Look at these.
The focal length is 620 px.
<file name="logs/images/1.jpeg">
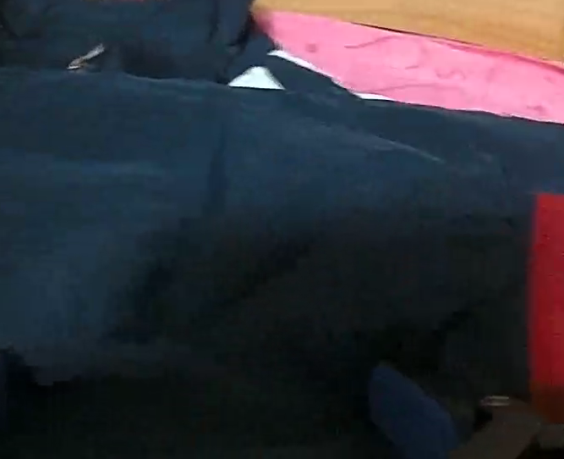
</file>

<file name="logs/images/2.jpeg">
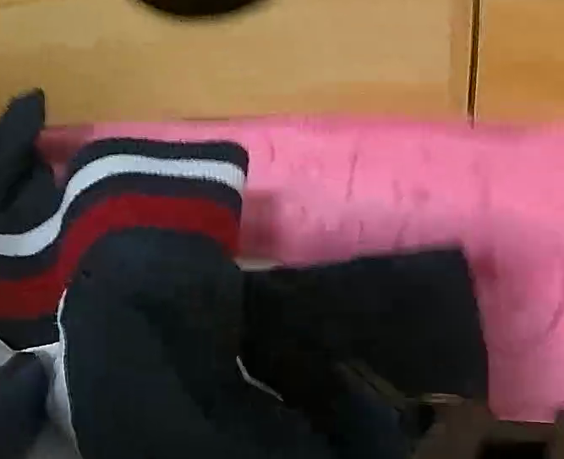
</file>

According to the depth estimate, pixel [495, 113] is 291 mm from the camera.
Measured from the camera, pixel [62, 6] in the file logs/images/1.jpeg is 309 mm away.
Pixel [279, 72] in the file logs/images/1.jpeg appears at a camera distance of 241 mm.
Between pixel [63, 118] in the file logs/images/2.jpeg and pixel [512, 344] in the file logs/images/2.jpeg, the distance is 236 mm.
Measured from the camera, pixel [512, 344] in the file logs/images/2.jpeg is 186 mm away.
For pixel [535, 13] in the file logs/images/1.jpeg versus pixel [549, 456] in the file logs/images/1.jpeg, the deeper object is pixel [535, 13] in the file logs/images/1.jpeg.
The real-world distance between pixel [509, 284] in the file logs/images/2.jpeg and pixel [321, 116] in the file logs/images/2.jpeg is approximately 130 mm.
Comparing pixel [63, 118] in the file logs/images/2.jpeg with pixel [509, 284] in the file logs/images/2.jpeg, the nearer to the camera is pixel [509, 284] in the file logs/images/2.jpeg.
